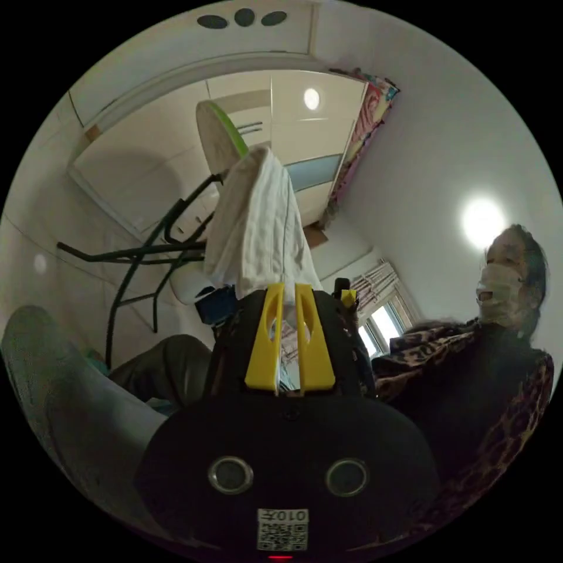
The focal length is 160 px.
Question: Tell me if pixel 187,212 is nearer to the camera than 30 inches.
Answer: no

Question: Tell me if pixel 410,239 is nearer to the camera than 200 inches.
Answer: yes

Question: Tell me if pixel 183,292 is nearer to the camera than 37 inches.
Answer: no

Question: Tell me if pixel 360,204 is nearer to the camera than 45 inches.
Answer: no

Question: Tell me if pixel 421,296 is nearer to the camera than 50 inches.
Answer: no

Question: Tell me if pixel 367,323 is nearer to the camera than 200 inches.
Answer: yes

